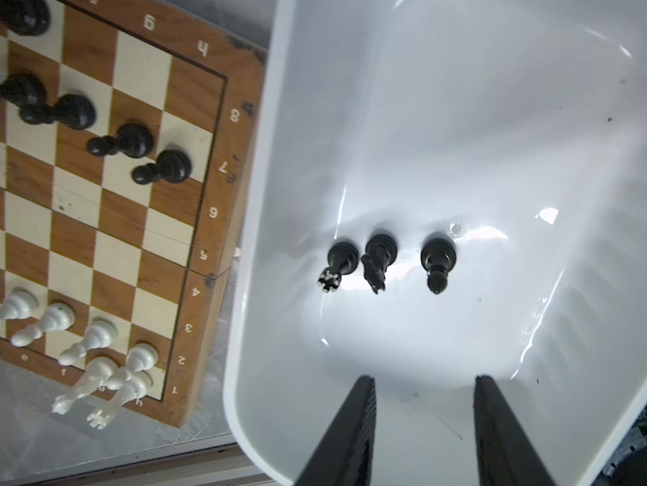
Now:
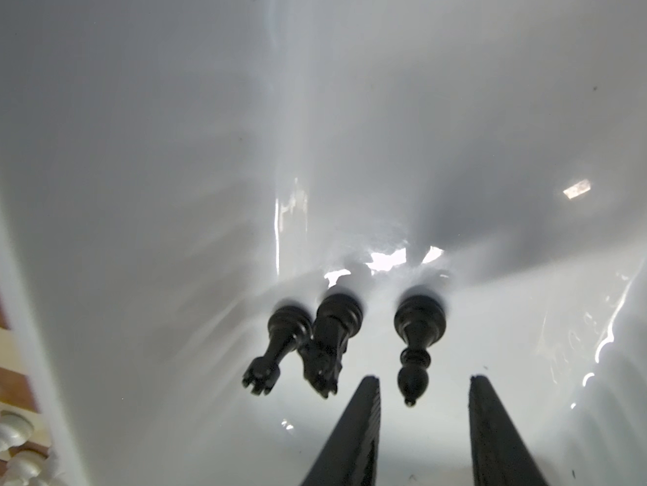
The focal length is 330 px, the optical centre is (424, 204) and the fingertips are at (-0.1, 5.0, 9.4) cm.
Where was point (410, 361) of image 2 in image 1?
[435, 271]
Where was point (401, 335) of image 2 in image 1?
[425, 263]
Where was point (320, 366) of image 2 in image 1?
[376, 271]
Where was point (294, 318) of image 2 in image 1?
[349, 249]
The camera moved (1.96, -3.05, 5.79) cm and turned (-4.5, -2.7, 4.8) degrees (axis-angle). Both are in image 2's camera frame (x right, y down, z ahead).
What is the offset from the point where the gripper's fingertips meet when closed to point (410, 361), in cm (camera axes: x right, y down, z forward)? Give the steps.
Match in image 1: (435, 271)
Lens distortion: small
With the camera's turn undone = (435, 271) rotated by (4.5, 2.7, -4.8) degrees = (455, 243)
Disparity in y = 243 - 361 = -118 px
Pixels from centre = 243 - 204 = 39 px
Depth = (focal length · move down - pixels from centre · move ahead) / disparity = (330 · (-3.05) - 39 · 5.79) / (-118) = (-1006.5 - 225.81) / (-118) = -1232.31 / (-118) = 10.4 cm
Right of the camera ≈ -0.4 cm
Down from the camera ≈ 4.7 cm
Offset = (right, down, depth) - fingertips = (-0.4, 4.7, 10.4) - (-0.1, 5.0, 9.4) = (-0.3, -0.3, 1.0) cm
Between the fingers? maybe
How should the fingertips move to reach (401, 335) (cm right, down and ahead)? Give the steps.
Match in image 1: (425, 263)
Lens distortion: small
With the camera's turn undone = (425, 263) rotated by (4.5, 2.7, -4.8) degrees = (444, 236)
Disparity in y = 236 - 335 = -99 px
Pixels from centre = 236 - 204 = 32 px
Depth = (focal length · move down - pixels from centre · move ahead) / disparity = (330 · (-3.05) - 32 · 5.79) / (-99) = (-1006.5 - 185.28) / (-99) = -1191.78 / (-99) = 12.0 cm
Right of the camera ≈ -0.8 cm
Down from the camera ≈ 4.5 cm
Offset = (right, down, depth) - fingertips = (-0.8, 4.5, 12.0) - (-0.1, 5.0, 9.4) = (-0.7, -0.5, 2.6) cm
Between the fingers? no
